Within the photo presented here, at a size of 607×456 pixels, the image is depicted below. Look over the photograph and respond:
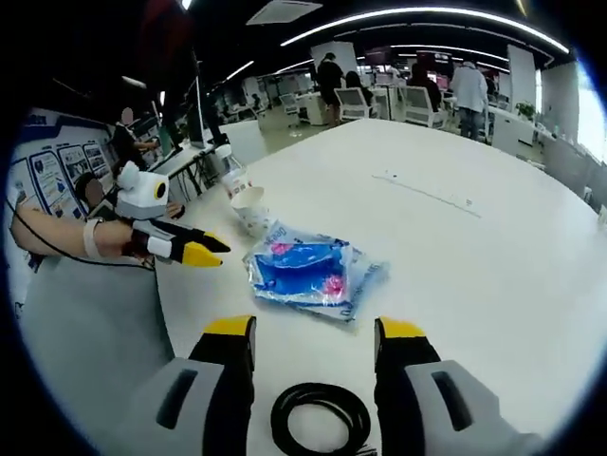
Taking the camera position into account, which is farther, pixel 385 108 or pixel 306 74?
pixel 306 74

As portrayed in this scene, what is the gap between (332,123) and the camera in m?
3.413

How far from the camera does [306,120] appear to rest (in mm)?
4137

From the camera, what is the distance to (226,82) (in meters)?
3.977

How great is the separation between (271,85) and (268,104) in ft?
2.060

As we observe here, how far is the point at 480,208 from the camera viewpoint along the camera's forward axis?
0.321 metres

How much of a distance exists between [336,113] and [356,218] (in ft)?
11.310

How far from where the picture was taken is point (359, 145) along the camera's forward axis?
0.663 metres

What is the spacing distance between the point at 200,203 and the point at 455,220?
0.693 meters

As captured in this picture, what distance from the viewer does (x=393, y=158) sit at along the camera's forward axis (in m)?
0.545

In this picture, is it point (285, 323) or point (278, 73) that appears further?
point (278, 73)

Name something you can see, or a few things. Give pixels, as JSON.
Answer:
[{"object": "black cable coil", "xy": [321, 418]}]

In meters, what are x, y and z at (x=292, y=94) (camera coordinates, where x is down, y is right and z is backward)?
(-3.221, -0.486, -3.904)

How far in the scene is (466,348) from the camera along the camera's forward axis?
0.158 metres

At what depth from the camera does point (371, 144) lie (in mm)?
651

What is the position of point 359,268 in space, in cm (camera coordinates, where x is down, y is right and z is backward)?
(5.3, 6.7, -27.6)

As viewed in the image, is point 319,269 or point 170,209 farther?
point 170,209

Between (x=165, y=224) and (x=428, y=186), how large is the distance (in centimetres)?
52.1
